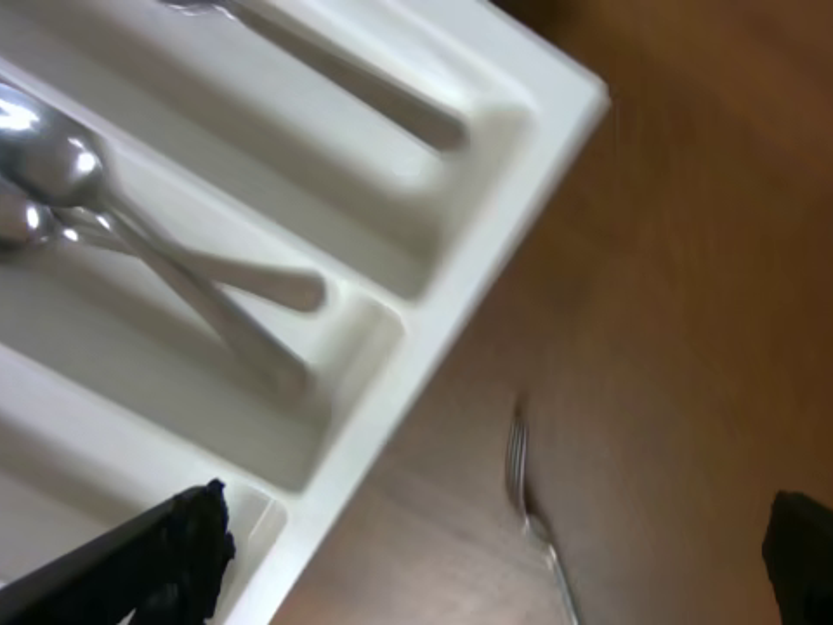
If a marble started at the spoon near x=21, y=139 and rolled straight toward the right edge of the photo, would it cross the photo's centre line?
Yes.
If the spoon near x=21, y=139 should be pushed away from the fork near x=535, y=526, do the fingers go on its left or right side in the camera image?
Right.
